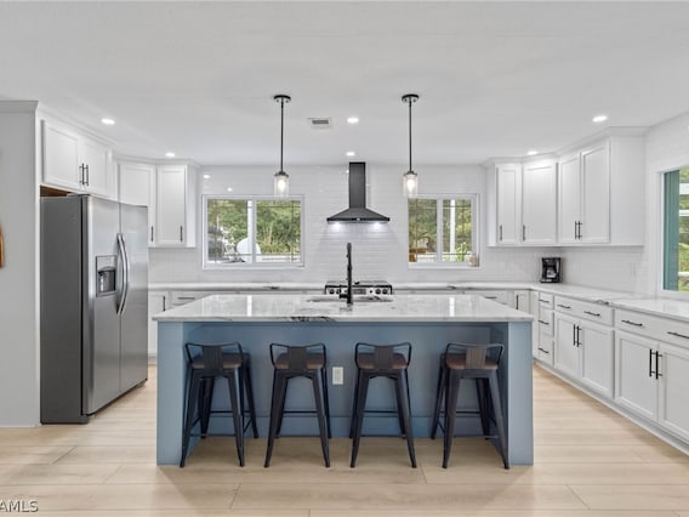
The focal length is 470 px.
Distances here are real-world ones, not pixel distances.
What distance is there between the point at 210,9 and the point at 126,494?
2.48 meters

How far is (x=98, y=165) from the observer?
4378 mm

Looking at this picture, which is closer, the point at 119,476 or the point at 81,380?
the point at 119,476

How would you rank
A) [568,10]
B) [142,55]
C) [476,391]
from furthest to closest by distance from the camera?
1. [476,391]
2. [142,55]
3. [568,10]

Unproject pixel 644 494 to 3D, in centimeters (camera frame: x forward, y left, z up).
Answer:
(252, -160, -126)

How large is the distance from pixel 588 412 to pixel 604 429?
0.36 meters

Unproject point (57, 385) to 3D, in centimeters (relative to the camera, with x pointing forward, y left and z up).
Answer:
(351, 215, -95)

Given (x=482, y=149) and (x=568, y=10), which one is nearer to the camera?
(x=568, y=10)

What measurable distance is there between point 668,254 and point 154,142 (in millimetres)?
4892

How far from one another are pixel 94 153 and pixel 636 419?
5.04m

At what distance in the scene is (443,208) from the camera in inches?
241

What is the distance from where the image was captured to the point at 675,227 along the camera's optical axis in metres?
4.03

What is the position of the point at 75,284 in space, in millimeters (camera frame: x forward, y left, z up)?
(3532, 2031, -197)

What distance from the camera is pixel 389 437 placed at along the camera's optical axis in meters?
3.22

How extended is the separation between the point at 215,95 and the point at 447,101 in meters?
1.67

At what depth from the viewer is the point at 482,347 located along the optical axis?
280 cm

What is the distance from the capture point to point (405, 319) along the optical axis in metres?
2.79

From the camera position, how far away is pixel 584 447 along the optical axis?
10.3ft

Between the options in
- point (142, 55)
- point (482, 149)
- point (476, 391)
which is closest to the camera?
point (142, 55)

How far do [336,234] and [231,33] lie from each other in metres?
3.77

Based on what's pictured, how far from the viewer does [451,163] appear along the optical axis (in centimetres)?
585

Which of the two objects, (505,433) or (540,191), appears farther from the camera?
(540,191)

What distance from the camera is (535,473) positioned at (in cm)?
274
